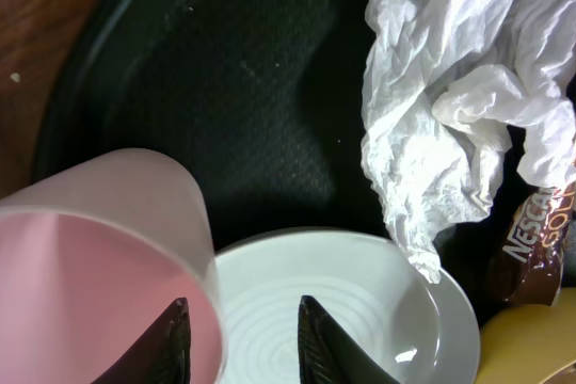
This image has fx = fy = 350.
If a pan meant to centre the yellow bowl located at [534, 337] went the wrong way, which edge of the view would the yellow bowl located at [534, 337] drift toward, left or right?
right
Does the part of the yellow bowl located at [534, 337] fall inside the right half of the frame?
yes
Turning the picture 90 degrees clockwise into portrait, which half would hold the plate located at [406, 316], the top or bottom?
bottom
